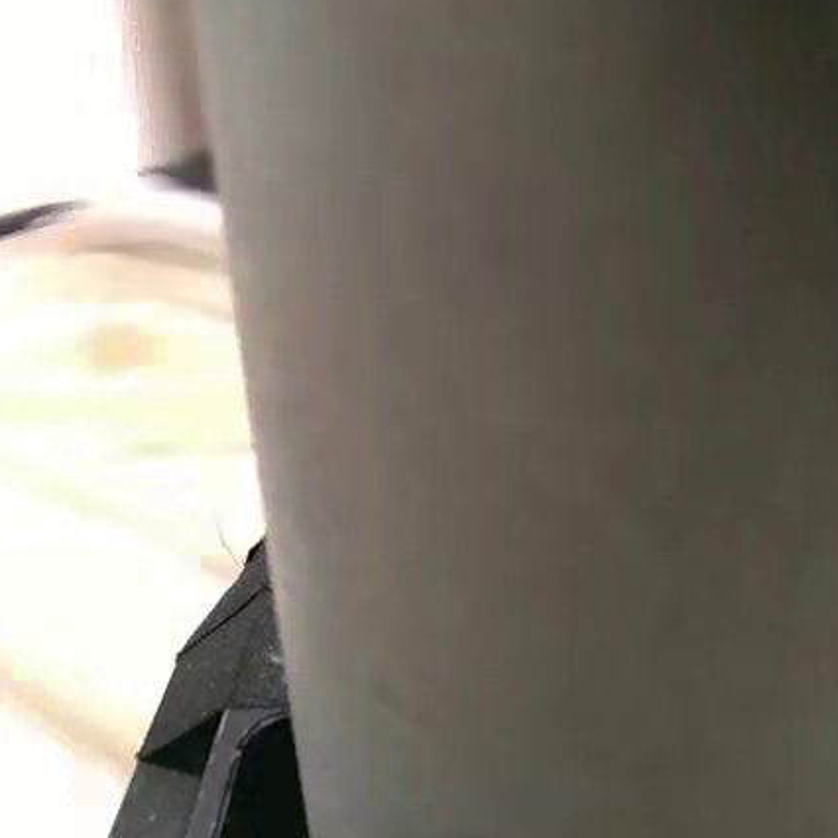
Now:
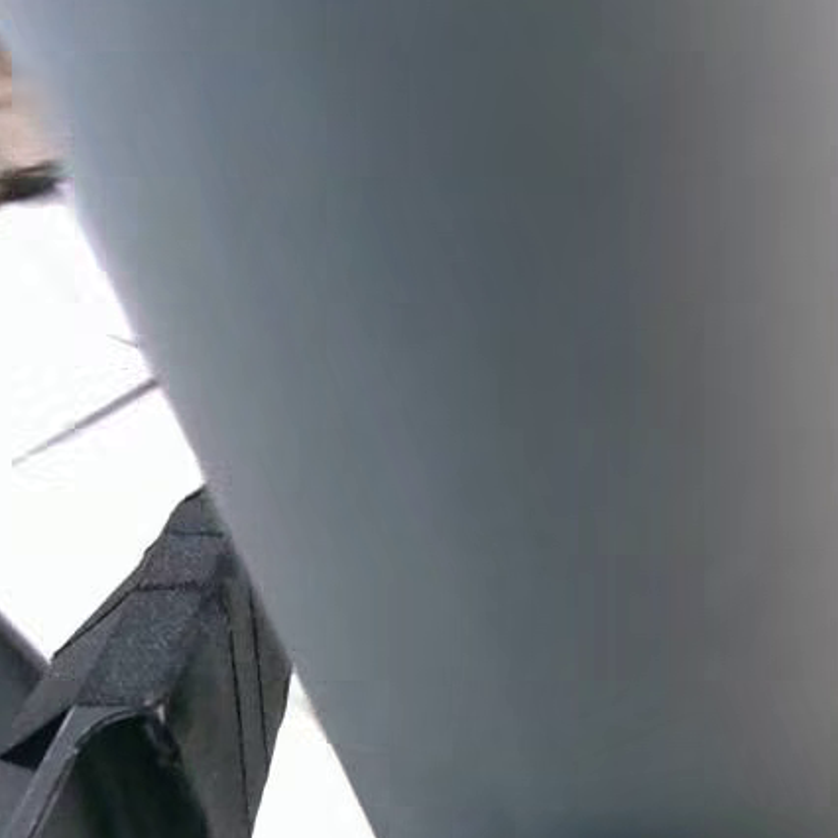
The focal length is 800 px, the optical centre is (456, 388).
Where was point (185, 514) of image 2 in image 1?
on the gripper
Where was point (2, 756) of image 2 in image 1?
on the gripper
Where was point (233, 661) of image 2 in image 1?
on the gripper
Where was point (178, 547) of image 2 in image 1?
on the gripper
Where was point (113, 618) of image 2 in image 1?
on the gripper
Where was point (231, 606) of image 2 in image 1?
on the gripper
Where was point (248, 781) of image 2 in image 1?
on the gripper
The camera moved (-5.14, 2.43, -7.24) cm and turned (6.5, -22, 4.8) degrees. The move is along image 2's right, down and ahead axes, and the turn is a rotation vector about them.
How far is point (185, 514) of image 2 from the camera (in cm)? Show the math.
Same point in image 1: it moves with the camera, so can't triangulate
Depth by eye ≈ 7.8 cm
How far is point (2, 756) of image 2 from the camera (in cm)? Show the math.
Same point in image 1: it moves with the camera, so can't triangulate
Depth by eye ≈ 5.8 cm
